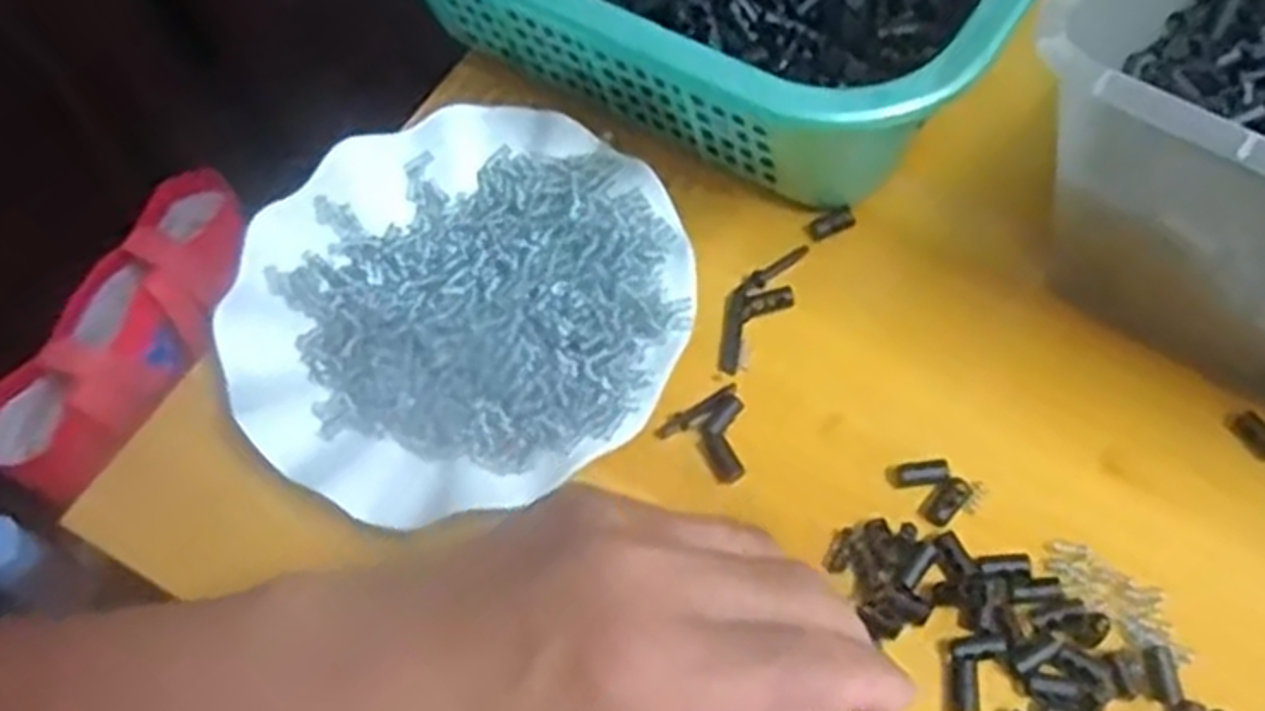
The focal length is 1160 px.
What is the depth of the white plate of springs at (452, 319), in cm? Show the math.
Edge pixels: (214, 319), (696, 319)
True size ≈ 19.5 cm
Size in the image = 696 - 214 = 482 px
Depth = focal length * true size / size in the image = 1160 * 19.5 / 482 = 46.9 cm
